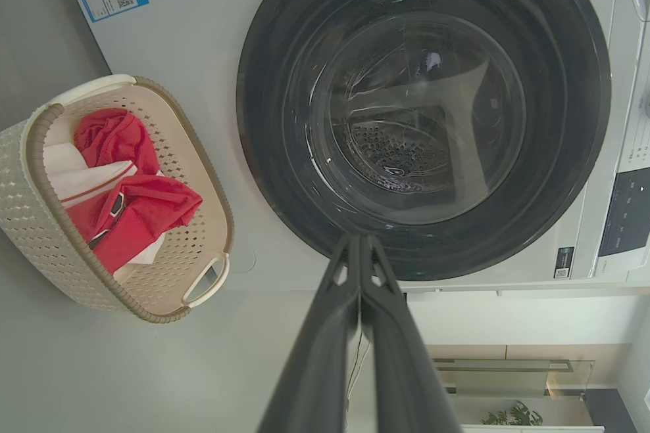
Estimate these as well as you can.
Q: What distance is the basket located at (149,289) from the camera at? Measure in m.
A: 0.451 metres
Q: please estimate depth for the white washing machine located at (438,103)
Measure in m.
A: 0.446 metres
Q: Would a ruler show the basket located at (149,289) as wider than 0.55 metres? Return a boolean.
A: False
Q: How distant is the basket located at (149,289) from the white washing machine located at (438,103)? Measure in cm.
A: 48.8 centimetres
